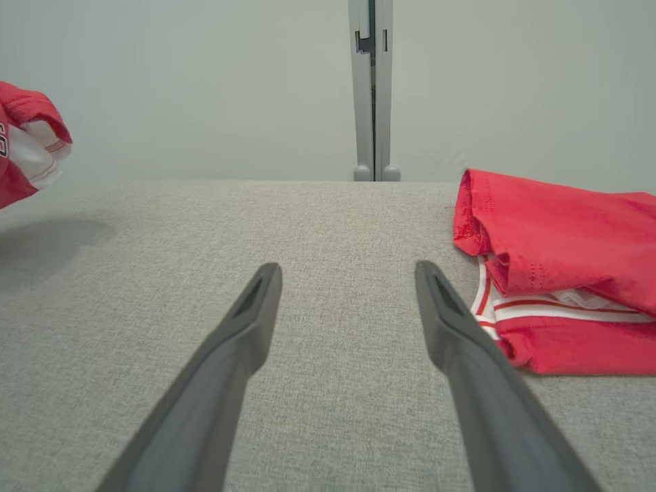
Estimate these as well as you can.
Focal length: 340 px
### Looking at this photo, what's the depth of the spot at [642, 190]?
67cm

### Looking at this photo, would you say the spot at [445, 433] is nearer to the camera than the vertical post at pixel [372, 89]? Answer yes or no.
yes

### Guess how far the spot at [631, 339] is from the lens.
19cm

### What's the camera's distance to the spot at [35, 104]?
28cm

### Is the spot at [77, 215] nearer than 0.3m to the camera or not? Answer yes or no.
no

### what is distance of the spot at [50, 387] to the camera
22cm

